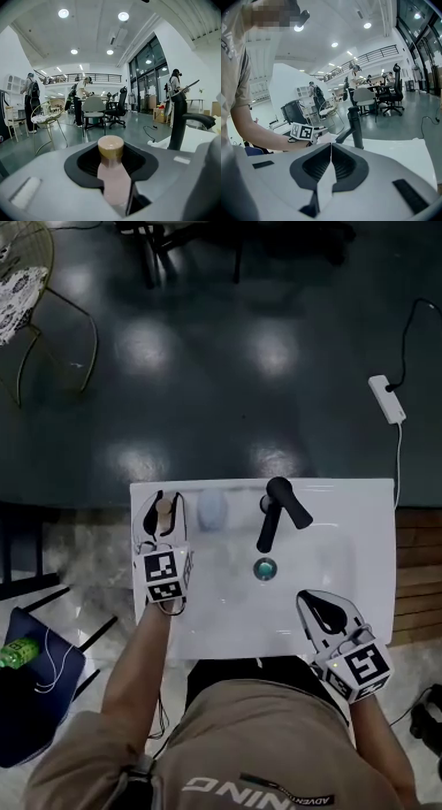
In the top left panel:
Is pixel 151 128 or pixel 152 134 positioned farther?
pixel 151 128

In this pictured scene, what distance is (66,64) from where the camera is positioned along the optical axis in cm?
474.0

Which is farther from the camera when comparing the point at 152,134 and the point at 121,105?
the point at 121,105

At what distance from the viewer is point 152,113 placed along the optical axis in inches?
131.27

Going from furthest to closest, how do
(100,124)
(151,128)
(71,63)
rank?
(71,63)
(100,124)
(151,128)

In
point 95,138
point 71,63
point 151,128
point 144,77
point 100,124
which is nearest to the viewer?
point 95,138

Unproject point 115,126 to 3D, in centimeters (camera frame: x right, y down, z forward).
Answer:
(14.1, 46.5, 182.6)

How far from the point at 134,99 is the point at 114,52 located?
14.214ft

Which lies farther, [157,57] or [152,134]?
[157,57]

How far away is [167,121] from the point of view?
1771mm

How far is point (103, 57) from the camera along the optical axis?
4.83m

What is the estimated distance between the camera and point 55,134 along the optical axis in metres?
1.20

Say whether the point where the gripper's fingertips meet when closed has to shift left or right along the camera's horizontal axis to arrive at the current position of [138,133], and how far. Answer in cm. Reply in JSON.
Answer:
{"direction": "right", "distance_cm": 61.1}

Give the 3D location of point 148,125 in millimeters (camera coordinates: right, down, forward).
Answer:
(1115, 452, 1717)

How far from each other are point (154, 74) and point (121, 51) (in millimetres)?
3691

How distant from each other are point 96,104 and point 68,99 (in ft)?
3.26

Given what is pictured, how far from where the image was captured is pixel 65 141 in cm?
99.0

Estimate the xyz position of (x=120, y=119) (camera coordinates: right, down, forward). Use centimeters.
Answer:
(43.9, 37.0, 266.9)

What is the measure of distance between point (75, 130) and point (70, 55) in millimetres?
6188

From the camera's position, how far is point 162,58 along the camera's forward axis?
2219 mm

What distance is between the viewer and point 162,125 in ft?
5.16

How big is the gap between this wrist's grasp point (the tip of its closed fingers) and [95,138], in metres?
1.20

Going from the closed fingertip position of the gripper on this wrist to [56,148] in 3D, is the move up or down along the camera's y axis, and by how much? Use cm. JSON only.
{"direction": "down", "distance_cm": 54.9}

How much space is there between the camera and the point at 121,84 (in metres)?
5.90

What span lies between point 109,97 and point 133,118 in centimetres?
137.7

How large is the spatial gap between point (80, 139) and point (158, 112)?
2.40 metres

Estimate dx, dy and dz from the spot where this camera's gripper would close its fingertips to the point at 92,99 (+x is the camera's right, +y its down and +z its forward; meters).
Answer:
(-0.309, -0.240, 0.975)
